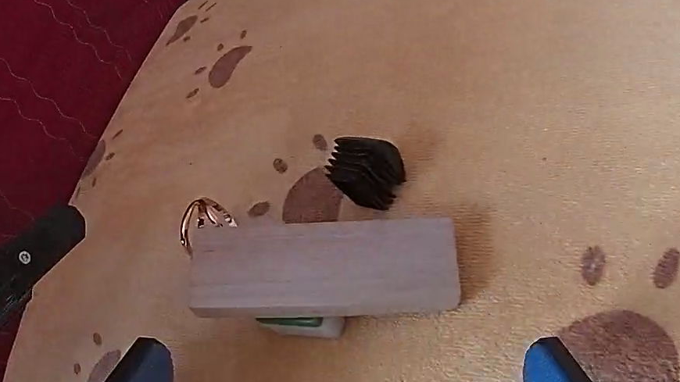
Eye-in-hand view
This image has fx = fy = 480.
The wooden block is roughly 31 mm across.
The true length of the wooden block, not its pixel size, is 89 mm.
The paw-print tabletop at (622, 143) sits 155 mm from the camera.
